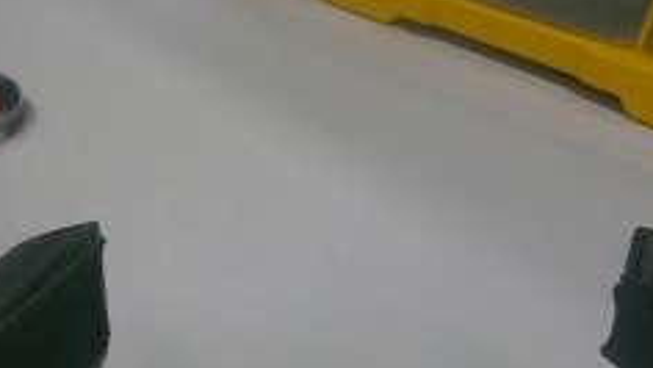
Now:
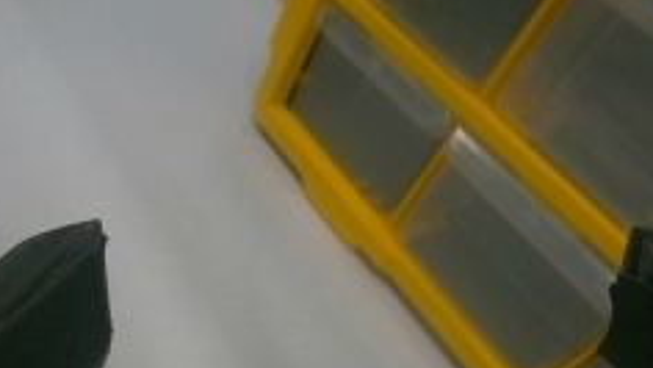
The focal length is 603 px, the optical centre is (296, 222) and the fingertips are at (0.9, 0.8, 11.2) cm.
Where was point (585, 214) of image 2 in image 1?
out of view
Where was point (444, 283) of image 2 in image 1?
out of view
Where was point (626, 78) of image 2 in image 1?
out of view
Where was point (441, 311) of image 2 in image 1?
[504, 25]
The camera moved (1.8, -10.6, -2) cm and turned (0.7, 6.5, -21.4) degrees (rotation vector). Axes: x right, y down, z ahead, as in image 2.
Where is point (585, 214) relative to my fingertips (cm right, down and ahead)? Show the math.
Match in image 1: out of view, so can't triangulate
Depth by eye ≈ 27.0 cm
Right of the camera = (x - centre x) · depth / focal length = (585 - 296) · 27.0 / 603 = 12.9 cm
Down from the camera = (y - centre y) · depth / focal length = (214 - 222) · 27.0 / 603 = -0.4 cm
Offset = (right, down, depth) - fingertips = (12.9, -0.4, 27.0) - (0.9, 0.8, 11.2) = (12.0, -1.2, 15.8) cm
Between the fingers? no
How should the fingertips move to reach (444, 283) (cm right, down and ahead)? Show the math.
Match in image 1: out of view, so can't triangulate
Depth by eye ≈ 33.7 cm
Right of the camera = (x - centre x) · depth / focal length = (444 - 296) · 33.7 / 603 = 8.3 cm
Down from the camera = (y - centre y) · depth / focal length = (283 - 222) · 33.7 / 603 = 3.4 cm
Offset = (right, down, depth) - fingertips = (8.3, 3.4, 33.7) - (0.9, 0.8, 11.2) = (7.4, 2.6, 22.5) cm
Between the fingers? no
